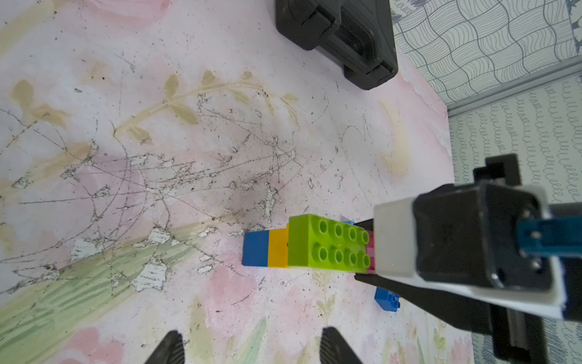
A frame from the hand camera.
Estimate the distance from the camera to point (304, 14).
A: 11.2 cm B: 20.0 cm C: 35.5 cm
C

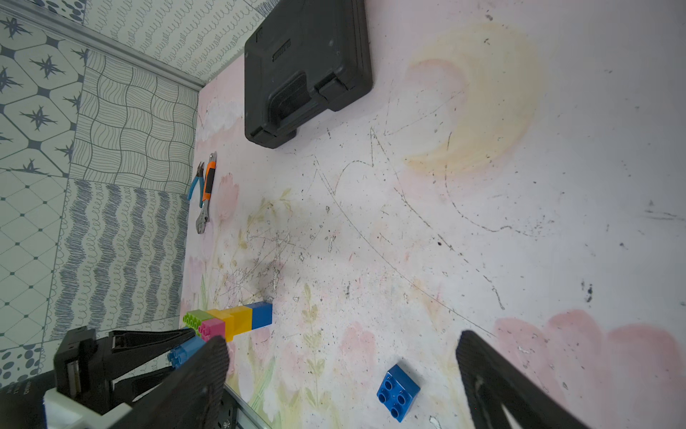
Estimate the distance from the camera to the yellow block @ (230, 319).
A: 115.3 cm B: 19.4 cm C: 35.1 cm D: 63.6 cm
C

